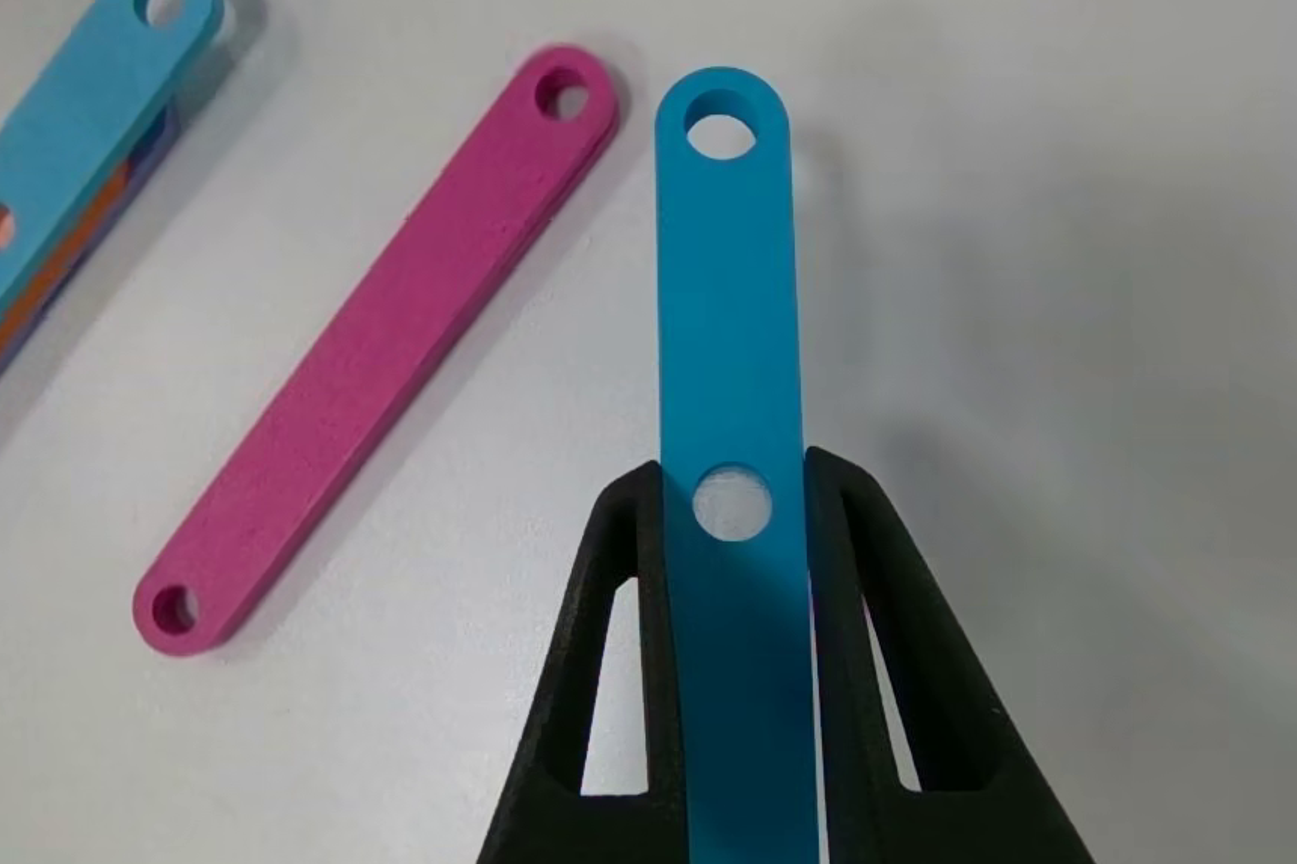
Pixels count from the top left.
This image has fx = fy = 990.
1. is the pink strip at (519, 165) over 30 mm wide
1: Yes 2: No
2
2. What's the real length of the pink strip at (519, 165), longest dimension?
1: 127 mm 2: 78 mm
1
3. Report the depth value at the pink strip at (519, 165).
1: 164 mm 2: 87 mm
1
